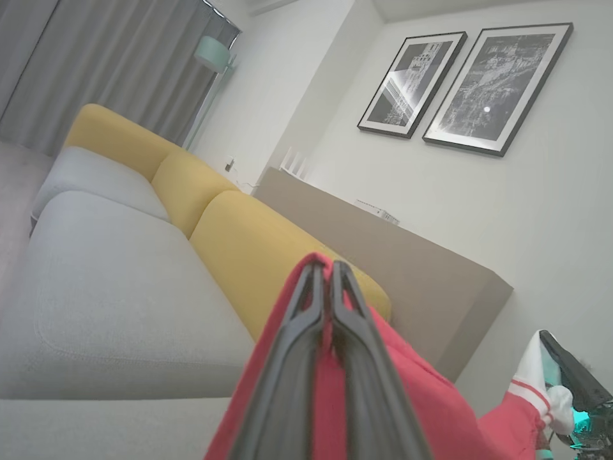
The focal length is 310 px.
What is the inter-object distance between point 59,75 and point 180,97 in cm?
105.2

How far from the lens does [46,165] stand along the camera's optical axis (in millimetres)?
2747

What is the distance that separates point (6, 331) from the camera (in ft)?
2.076

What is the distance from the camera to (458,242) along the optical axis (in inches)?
48.85

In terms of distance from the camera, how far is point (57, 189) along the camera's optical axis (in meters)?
1.477

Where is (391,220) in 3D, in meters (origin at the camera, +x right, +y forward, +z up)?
(0.415, 1.502, 0.045)

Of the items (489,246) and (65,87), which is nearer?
(489,246)

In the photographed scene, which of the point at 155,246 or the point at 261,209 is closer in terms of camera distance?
the point at 155,246

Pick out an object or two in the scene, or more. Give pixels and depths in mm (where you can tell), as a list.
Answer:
- beige partition (427, 268): 1043 mm
- red cloth (427, 396)

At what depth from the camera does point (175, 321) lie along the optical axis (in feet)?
2.650

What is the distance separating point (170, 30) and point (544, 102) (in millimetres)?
3437

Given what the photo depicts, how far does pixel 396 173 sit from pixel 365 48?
110.0cm

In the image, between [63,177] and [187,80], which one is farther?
[187,80]

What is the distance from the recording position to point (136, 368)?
644 millimetres

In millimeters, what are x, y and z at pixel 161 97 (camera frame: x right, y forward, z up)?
(-1527, 3397, 1397)

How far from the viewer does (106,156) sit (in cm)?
252.9

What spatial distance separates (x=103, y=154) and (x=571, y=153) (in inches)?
116.18

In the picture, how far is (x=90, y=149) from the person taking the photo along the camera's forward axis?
2482 millimetres
